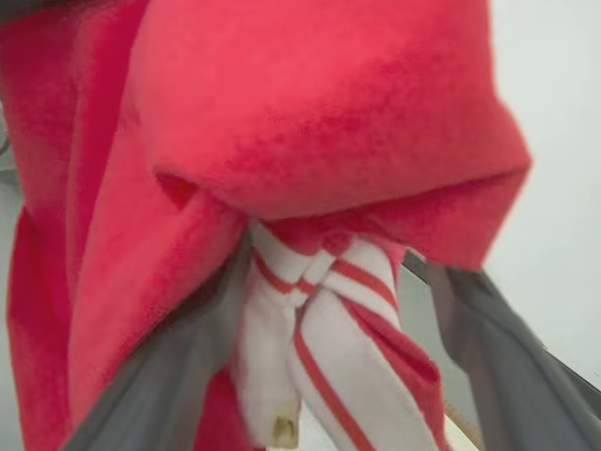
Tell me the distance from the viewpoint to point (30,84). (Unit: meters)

0.124m.

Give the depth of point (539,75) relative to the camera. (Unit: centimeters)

I'd estimate 54.3cm.

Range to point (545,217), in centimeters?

Its depth is about 60.1cm.

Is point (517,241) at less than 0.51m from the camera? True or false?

false

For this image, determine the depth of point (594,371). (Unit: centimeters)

60.4cm, roughly.

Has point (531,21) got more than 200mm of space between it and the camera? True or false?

true

